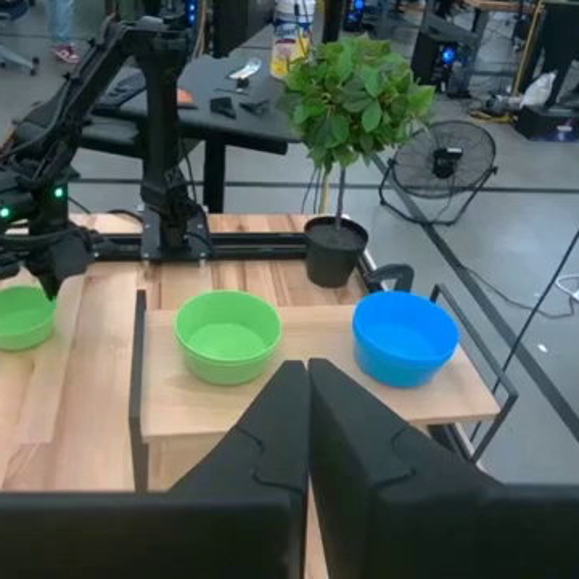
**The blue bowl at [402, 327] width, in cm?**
I'd put it at 11.4 cm.

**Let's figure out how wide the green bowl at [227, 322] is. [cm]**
11.4 cm, roughly.

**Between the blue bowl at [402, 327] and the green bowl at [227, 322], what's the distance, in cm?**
Close to 21.2 cm.

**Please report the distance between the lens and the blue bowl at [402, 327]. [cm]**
Somewhere near 63.1 cm.

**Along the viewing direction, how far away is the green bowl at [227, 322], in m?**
It's roughly 0.632 m from the lens.

